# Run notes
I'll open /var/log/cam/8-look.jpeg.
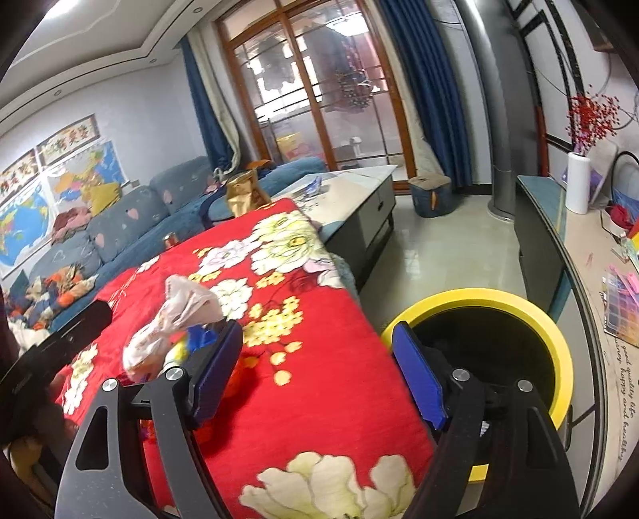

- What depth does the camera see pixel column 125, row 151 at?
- The depth is 2.07 m.
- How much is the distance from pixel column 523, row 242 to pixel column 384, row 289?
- The distance is about 0.72 m.
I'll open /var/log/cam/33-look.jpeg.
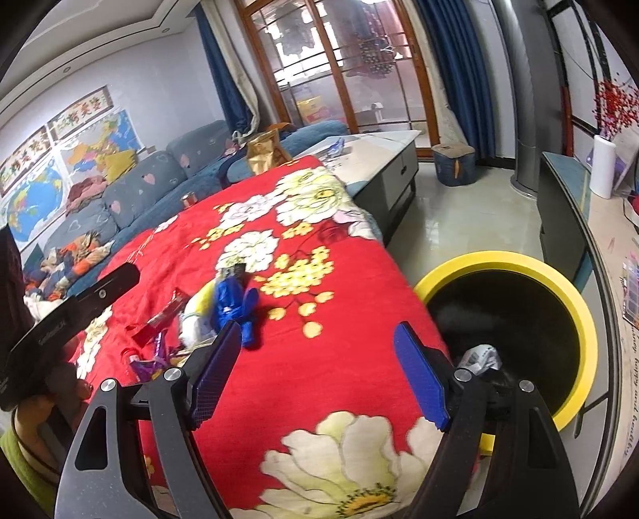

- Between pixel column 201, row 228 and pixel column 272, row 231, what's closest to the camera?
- That would be pixel column 272, row 231.
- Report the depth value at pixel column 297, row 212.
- Roughly 0.40 m from the viewpoint.
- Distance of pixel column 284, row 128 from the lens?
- 2.26 m from the camera.
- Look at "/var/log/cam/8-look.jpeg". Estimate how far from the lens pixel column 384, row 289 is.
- 1.15 m, roughly.
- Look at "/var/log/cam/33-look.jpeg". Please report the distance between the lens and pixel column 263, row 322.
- Roughly 0.25 m from the viewpoint.
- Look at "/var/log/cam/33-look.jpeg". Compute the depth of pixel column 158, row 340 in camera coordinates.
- Roughly 0.23 m.
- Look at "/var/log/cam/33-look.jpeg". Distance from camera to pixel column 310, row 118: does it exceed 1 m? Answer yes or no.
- Yes
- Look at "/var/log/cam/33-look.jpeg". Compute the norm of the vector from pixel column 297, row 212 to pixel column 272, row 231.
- The distance is about 0.05 m.
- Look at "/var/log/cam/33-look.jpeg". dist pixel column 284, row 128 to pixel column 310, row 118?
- It's about 0.36 m.
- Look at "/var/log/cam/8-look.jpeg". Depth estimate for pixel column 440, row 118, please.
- 1.36 m.
